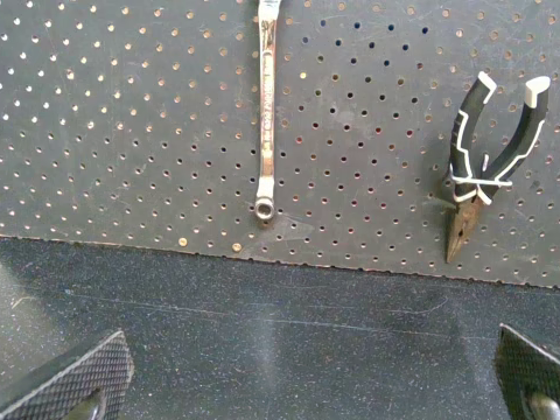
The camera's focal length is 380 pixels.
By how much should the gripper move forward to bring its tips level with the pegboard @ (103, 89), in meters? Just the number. 0.247
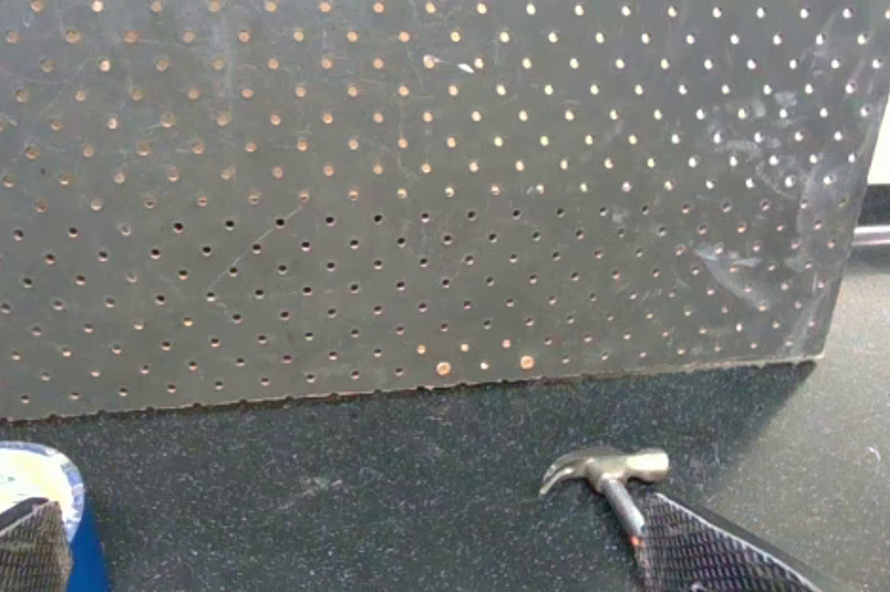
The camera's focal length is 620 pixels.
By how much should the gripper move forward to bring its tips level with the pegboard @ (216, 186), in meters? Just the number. 0.227
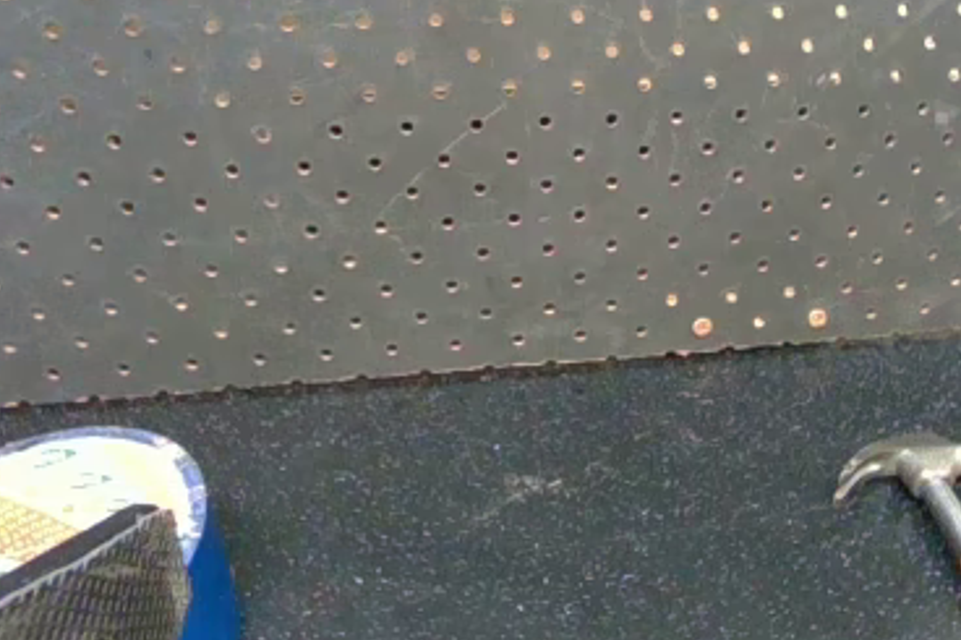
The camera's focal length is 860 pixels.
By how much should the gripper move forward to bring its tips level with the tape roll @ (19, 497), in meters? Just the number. 0.103
